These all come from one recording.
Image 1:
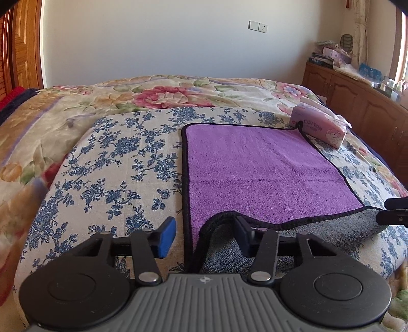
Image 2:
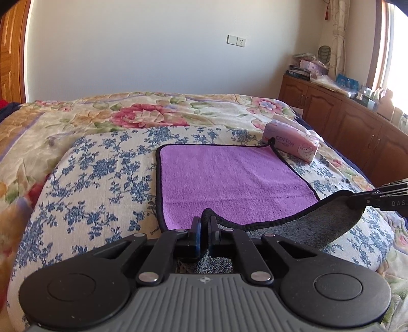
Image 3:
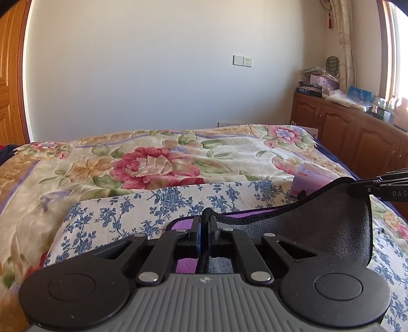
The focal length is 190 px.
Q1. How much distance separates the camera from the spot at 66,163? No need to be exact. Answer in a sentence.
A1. The depth of the spot at 66,163 is 53 cm.

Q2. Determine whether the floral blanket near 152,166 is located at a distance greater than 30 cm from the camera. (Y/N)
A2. Y.

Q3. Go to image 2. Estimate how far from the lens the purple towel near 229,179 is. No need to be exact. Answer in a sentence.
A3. The distance between the lens and the purple towel near 229,179 is 34 cm.

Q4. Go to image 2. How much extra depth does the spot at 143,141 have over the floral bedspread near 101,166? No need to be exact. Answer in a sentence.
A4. Behind the floral bedspread near 101,166, at a greater camera distance, sits the spot at 143,141, by 11 cm.

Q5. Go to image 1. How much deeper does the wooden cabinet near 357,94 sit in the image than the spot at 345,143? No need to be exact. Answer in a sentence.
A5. How much farther the wooden cabinet near 357,94 is than the spot at 345,143 from the camera: 54 cm.

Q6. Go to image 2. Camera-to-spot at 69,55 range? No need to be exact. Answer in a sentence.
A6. The distance from the camera to the spot at 69,55 is 104 cm.

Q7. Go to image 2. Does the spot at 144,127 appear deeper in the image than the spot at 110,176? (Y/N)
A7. Y.

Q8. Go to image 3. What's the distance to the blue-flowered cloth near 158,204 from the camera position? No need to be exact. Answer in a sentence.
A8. Along the camera's viewing axis, the blue-flowered cloth near 158,204 is 38 cm out.

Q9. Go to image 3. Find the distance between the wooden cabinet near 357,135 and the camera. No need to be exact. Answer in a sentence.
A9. In camera coordinates, the wooden cabinet near 357,135 has a depth of 101 cm.

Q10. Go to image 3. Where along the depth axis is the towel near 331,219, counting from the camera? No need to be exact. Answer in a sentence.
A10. The camera is separated from the towel near 331,219 by 20 cm.

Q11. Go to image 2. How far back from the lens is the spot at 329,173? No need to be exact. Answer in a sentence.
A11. Relative to the camera, the spot at 329,173 sits at a depth of 43 cm.

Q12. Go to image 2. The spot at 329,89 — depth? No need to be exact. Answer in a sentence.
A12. Measured from the camera, the spot at 329,89 is 117 cm away.

